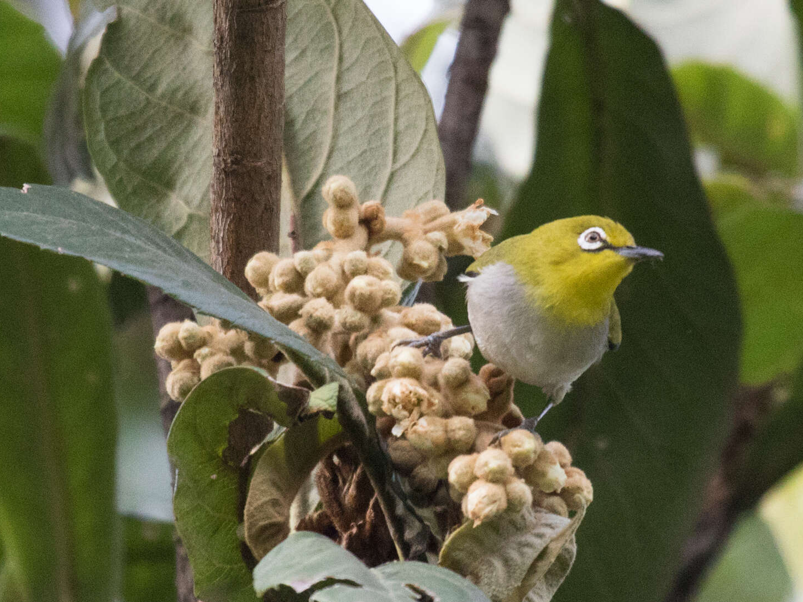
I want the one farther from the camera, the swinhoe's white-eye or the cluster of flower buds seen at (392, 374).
The swinhoe's white-eye.
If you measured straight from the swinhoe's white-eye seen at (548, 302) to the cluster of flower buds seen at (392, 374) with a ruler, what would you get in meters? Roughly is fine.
0.09 m.
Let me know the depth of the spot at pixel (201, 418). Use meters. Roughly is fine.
0.29 m.
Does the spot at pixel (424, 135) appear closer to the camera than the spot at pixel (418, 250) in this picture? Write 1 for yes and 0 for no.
0
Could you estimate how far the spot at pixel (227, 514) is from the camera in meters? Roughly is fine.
0.29 m.
